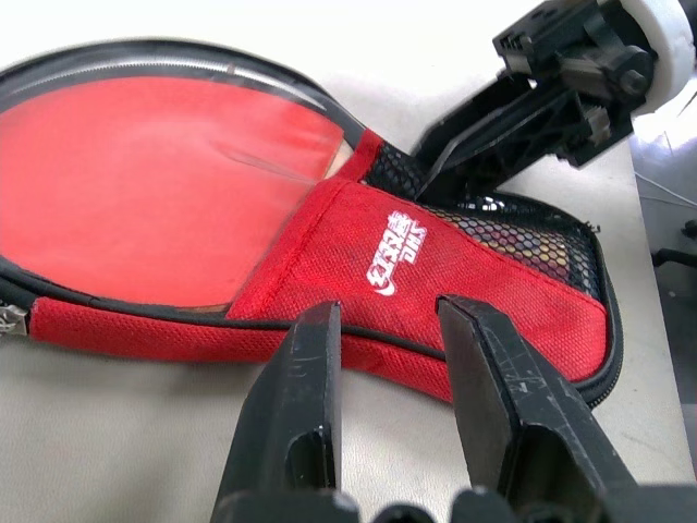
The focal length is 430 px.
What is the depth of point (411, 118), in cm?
26.0
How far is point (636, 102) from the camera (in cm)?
15.1
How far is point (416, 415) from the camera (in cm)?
15.1
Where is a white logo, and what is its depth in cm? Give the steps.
Position in the image: (403, 236)
Opposite edges: (378, 248), (414, 262)
Size in the image = sqrt((414 - 378)^2 + (262 - 248)^2) = 39 px
Physical size: about 1.4 cm
Distance = focal length * physical size / size in the image = 430 * 1.4 / 39 = 15.4 cm
